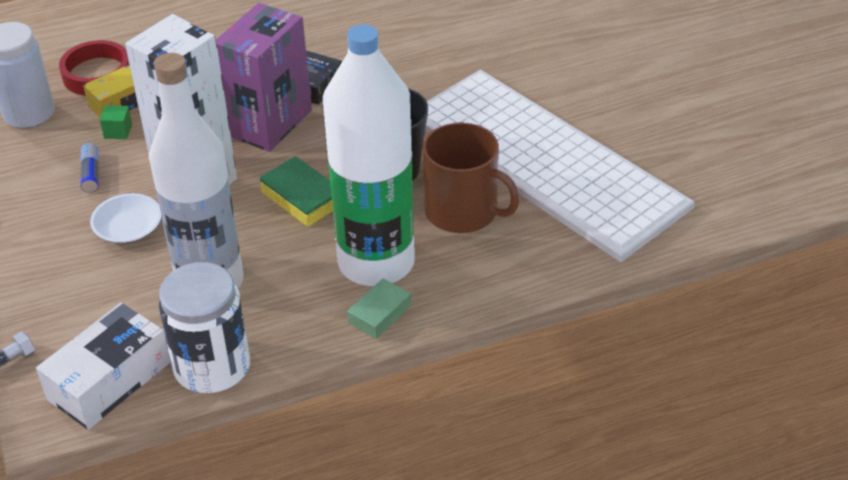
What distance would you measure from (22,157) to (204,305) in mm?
484

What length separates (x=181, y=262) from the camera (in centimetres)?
142.8

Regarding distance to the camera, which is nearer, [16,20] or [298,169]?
[298,169]

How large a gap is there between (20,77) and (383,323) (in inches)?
22.78

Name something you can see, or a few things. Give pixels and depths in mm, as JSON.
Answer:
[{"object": "keyboard", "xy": [564, 167], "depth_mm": 1592}, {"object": "bottle", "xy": [370, 163], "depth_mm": 1353}]

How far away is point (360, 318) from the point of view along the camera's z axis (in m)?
1.417

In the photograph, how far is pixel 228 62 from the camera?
1578mm

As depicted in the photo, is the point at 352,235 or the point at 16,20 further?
the point at 16,20

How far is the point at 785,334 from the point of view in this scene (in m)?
2.524

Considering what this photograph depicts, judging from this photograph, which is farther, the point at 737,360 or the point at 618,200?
the point at 737,360

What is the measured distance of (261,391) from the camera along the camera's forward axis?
1.373 metres

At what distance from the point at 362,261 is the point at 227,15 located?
572 mm

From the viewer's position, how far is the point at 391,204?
1401 millimetres

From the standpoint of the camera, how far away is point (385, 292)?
1443mm

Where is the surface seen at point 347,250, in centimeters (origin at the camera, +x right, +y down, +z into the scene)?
(-8.4, 1.2, 145.5)

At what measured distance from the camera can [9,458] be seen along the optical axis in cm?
131.7

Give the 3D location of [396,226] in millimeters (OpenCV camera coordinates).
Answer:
(-30, -15, 1427)

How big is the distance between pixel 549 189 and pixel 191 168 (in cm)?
44.7
